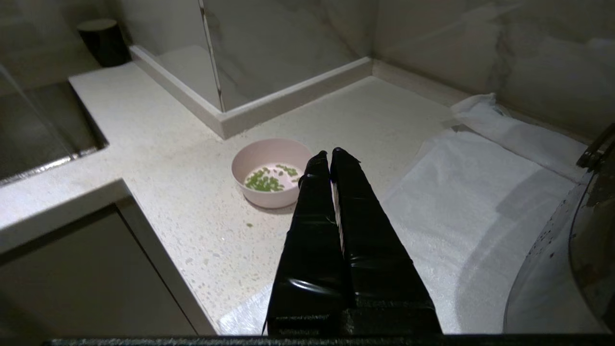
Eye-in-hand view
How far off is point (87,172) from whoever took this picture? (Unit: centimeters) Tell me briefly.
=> Roughly 50.6 cm.
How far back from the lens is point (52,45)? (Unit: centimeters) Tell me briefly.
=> About 81.8 cm from the camera.
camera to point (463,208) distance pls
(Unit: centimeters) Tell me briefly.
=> Looks like 42.7 cm.
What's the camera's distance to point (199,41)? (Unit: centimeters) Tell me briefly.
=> Approximately 49.7 cm.
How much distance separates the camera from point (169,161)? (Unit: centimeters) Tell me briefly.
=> Depth: 52.6 cm.
